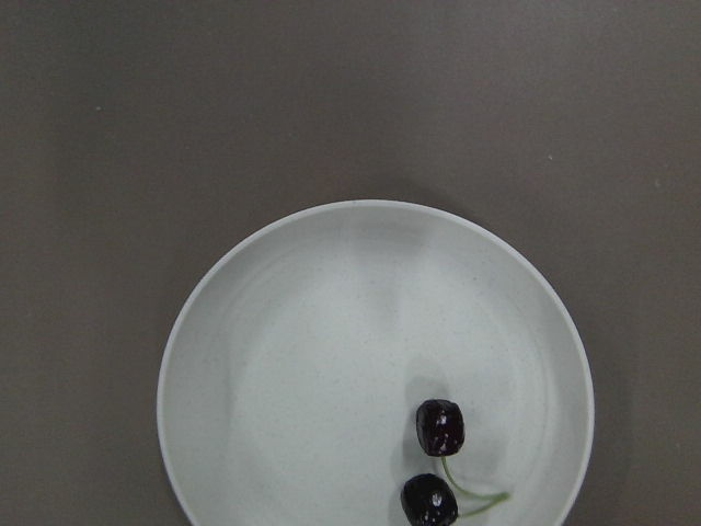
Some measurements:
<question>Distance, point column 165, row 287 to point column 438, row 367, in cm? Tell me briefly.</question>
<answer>Taking depth into account, point column 165, row 287 and point column 438, row 367 are 14 centimetres apart.</answer>
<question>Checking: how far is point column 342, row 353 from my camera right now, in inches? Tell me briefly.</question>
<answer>Point column 342, row 353 is at a depth of 10 inches.</answer>
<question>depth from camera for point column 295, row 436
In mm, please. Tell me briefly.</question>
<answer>Seen from the camera, point column 295, row 436 lies at a depth of 257 millimetres.</answer>
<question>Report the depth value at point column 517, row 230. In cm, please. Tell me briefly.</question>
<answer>From where the picture was taken, point column 517, row 230 is about 25 centimetres away.</answer>
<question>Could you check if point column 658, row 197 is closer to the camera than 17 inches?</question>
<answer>Yes.</answer>
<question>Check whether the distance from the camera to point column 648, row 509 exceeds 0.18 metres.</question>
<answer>Yes.</answer>
